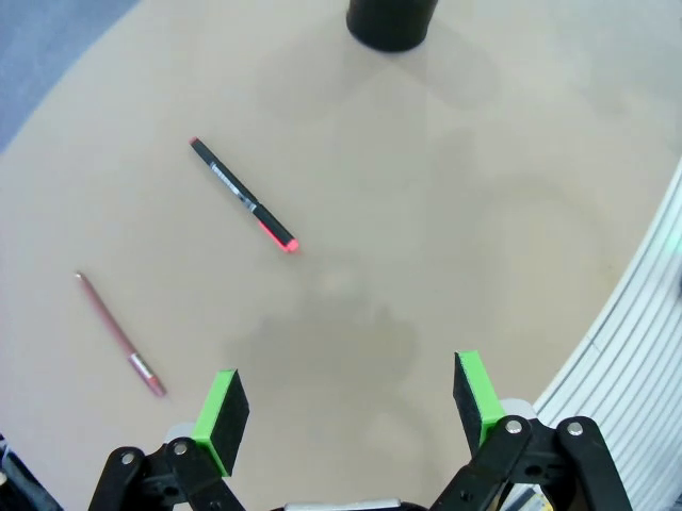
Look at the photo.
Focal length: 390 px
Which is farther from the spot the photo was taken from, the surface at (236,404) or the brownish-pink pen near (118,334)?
the brownish-pink pen near (118,334)
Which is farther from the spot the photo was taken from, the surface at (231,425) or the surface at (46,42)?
the surface at (46,42)
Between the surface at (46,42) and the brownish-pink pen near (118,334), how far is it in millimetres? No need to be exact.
389 millimeters
